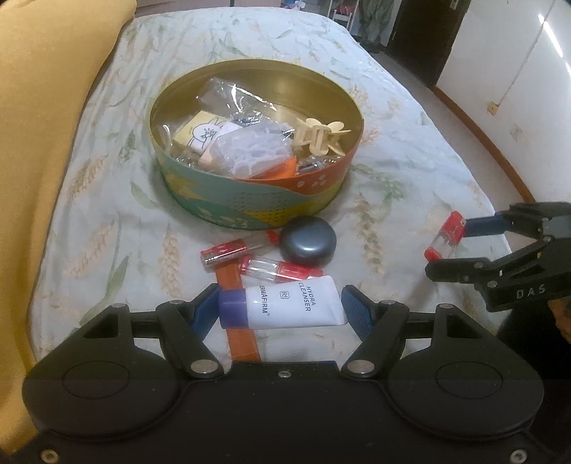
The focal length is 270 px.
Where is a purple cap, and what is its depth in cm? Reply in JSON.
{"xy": [232, 313], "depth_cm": 13.1}
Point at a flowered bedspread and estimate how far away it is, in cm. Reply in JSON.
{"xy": [121, 240], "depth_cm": 26.1}
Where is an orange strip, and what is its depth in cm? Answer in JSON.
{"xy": [242, 343], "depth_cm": 21.7}
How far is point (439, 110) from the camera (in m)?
1.798
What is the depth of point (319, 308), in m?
0.136
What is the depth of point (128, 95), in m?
0.390
